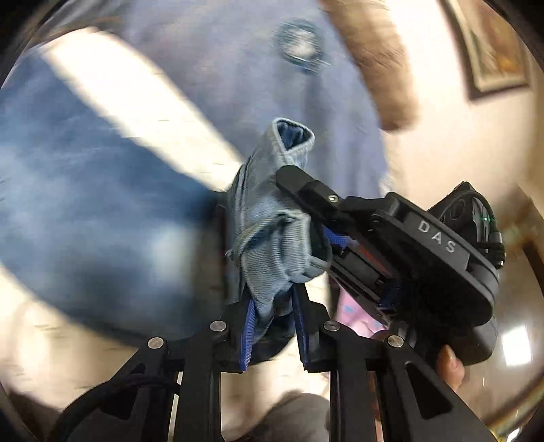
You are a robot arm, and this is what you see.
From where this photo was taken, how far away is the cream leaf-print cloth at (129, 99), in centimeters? about 21.0 centimeters
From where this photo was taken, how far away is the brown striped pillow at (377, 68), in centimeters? about 42.4 centimeters
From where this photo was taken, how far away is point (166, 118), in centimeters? about 26.7 centimeters
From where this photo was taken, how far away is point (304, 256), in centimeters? about 10.5 centimeters
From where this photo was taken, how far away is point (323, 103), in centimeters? about 43.3 centimeters
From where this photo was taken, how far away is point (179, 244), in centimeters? about 22.4 centimeters
